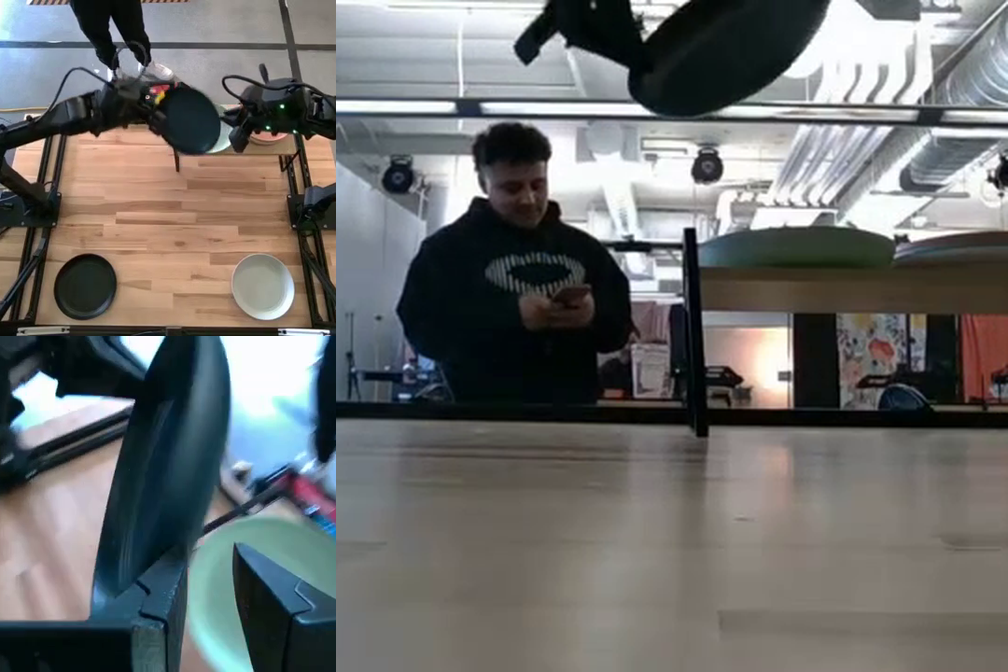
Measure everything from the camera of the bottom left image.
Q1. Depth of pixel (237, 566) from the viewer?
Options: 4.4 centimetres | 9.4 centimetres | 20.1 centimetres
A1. 9.4 centimetres

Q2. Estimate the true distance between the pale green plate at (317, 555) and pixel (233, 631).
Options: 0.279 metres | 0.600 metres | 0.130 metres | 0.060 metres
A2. 0.130 metres

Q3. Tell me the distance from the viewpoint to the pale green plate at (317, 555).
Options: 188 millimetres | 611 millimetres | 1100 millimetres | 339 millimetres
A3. 339 millimetres

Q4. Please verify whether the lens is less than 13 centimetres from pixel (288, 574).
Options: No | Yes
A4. Yes

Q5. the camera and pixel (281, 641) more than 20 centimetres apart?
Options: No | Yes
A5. No

